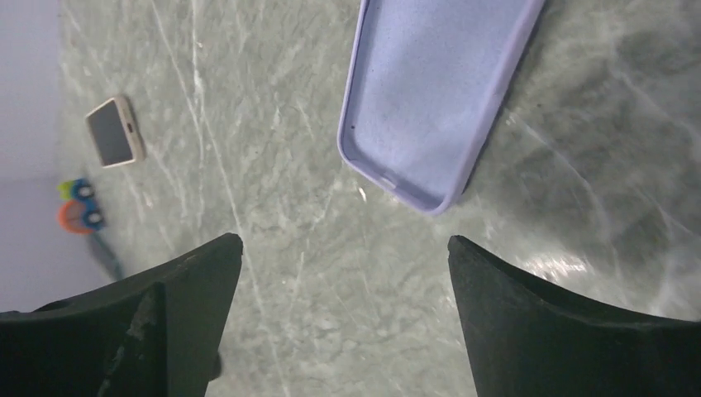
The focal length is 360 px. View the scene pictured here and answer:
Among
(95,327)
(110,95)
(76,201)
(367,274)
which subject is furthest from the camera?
(76,201)

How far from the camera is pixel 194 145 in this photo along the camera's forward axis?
1.096 feet

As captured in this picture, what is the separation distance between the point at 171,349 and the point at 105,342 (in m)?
0.027

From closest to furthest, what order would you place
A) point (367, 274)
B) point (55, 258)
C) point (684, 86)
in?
point (684, 86) → point (367, 274) → point (55, 258)

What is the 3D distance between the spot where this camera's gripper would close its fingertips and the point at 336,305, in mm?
128

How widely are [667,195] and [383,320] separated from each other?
0.541 ft

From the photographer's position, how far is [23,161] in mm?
756

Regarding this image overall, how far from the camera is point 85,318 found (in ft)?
0.217

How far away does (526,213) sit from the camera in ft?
0.510

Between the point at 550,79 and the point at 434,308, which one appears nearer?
the point at 550,79

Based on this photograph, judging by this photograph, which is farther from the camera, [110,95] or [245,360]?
[110,95]

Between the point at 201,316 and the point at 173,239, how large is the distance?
1.220 ft

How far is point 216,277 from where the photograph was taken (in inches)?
4.94

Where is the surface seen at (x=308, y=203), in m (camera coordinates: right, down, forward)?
(-0.033, 0.004, 0.250)

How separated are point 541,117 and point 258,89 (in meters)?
0.184

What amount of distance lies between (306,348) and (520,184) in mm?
235

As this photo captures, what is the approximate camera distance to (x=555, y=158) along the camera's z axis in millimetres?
142

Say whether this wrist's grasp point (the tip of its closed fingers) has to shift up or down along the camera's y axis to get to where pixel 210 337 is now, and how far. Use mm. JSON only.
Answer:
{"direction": "down", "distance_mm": 29}

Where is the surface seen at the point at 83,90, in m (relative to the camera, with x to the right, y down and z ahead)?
(-0.393, -0.152, 0.508)

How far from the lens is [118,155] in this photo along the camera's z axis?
44.9cm

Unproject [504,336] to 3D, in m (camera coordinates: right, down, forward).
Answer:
(0.038, 0.036, 0.092)

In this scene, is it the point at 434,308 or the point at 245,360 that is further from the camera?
the point at 245,360

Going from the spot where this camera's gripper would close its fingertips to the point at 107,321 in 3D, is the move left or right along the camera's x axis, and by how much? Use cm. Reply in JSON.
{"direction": "left", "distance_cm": 4.5}

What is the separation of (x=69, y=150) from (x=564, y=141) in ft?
2.681

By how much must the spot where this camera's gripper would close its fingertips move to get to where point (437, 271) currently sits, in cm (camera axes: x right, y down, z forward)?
(5.0, 2.2, 4.6)

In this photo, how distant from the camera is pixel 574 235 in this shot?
0.477 feet

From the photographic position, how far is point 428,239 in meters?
0.193
